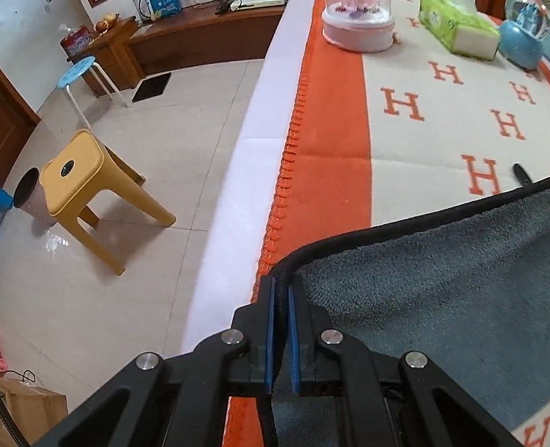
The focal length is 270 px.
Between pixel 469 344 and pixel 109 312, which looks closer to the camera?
pixel 469 344

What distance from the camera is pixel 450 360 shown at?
133mm

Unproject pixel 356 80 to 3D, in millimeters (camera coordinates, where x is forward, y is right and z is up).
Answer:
(272, 94, 164)

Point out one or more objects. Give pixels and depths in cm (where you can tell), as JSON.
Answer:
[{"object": "blue snow globe", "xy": [526, 30]}, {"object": "orange-bordered H-pattern blanket", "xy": [431, 114], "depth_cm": 23.8}, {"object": "green tissue pack", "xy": [453, 25], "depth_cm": 24.9}, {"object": "towel", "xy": [453, 282], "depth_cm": 14.6}]

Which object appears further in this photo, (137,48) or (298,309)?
(137,48)

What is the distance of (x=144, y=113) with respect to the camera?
1.50m

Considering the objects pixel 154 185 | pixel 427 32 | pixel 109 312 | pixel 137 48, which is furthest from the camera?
pixel 137 48

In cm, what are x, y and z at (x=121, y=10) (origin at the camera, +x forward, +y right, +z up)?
(136.5, -120.2, 164.1)

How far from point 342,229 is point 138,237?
3.687 ft

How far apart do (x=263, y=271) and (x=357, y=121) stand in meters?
0.17

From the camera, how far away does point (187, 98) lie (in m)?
1.48

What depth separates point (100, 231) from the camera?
3.786ft

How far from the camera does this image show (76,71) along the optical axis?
3.787 ft

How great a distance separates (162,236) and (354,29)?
105.1cm

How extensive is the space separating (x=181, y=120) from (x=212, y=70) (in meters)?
0.48

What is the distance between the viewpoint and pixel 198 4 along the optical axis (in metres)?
1.45

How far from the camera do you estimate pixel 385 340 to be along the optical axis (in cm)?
14.0

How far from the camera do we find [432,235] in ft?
0.48
